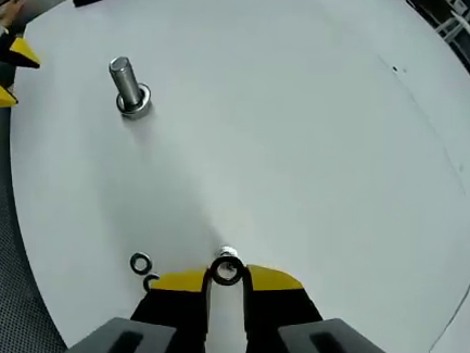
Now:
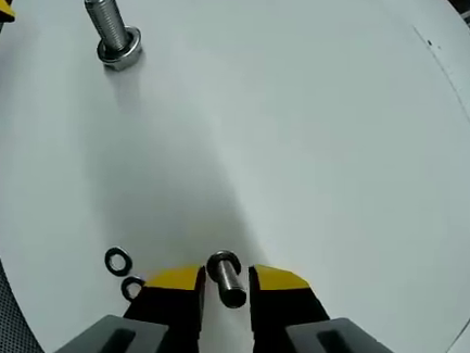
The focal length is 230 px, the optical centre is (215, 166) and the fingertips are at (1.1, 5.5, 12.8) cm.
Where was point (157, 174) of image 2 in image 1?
[169, 200]
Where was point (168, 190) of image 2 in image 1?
[177, 211]
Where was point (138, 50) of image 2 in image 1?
[148, 104]
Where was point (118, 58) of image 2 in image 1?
[134, 110]
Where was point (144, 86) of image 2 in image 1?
[155, 133]
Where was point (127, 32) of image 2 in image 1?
[139, 89]
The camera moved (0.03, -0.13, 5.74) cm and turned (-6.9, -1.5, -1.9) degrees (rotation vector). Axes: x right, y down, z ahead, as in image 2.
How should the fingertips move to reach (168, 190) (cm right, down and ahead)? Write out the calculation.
In image 1: (177, 211)
Lens distortion: too large to triangulate
Depth ≈ 14.1 cm
Right of the camera = (x − centre x) × depth ÷ focal length = (168 − 215) × 14.1 ÷ 230 = -2.9 cm
Down from the camera = (y − centre y) × depth ÷ focal length = (190 − 166) × 14.1 ÷ 230 = 1.5 cm
Offset = (right, down, depth) − fingertips = (-2.9, 1.5, 14.1) − (1.1, 5.5, 12.8) = (-4.0, -4.0, 1.3) cm
Is that point where the fingertips would close? no
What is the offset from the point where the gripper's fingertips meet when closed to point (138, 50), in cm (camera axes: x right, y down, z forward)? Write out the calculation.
In image 1: (148, 104)
Lens distortion: too large to triangulate
Depth ≈ 15.3 cm
Right of the camera ≈ -6.0 cm
Down from the camera ≈ -8.9 cm
Offset = (right, down, depth) − fingertips = (-6.0, -8.9, 15.3) − (1.1, 5.5, 12.8) = (-7.1, -14.4, 2.5) cm
Is that point where the fingertips would close? no
